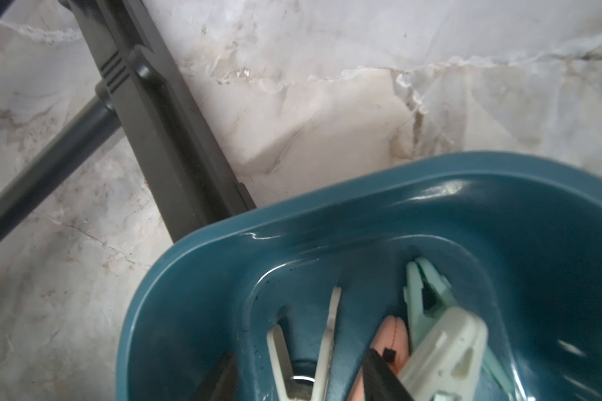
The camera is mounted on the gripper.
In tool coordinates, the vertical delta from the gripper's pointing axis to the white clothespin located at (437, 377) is 0.003 meters down.
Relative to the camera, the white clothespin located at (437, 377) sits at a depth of 0.094 meters.
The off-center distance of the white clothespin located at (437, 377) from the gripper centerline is 0.051 meters to the right.
